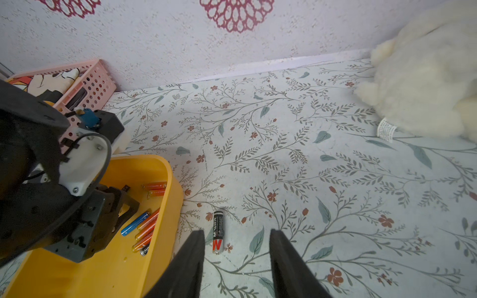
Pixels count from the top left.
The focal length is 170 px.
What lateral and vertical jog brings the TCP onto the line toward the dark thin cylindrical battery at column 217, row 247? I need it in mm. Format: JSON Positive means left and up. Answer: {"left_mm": 25, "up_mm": -117}
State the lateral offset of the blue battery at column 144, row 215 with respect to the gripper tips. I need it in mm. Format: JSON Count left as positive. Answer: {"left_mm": 143}
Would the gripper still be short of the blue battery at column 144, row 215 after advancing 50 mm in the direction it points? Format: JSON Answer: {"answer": true}
